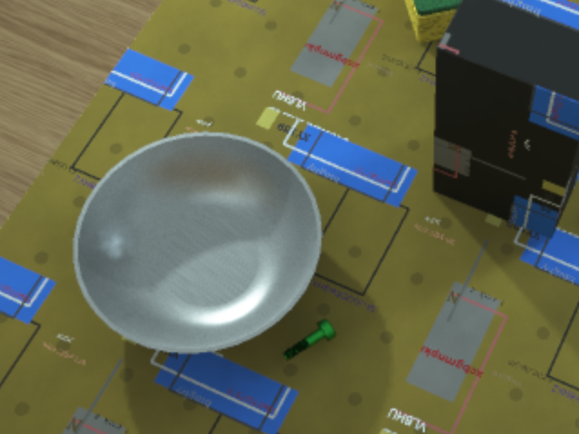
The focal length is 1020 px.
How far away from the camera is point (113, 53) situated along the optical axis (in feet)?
6.33

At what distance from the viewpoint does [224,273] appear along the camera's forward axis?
742mm

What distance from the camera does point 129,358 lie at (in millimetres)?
726

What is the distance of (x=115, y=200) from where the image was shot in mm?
748

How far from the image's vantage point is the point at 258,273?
0.74 m

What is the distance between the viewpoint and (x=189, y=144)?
0.75 meters

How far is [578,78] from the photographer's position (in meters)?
0.58

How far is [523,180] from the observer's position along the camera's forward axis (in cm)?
67.7

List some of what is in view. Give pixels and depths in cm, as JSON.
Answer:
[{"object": "box", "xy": [518, 98], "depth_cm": 59.9}, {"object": "bowl", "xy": [196, 242], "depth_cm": 75.6}]
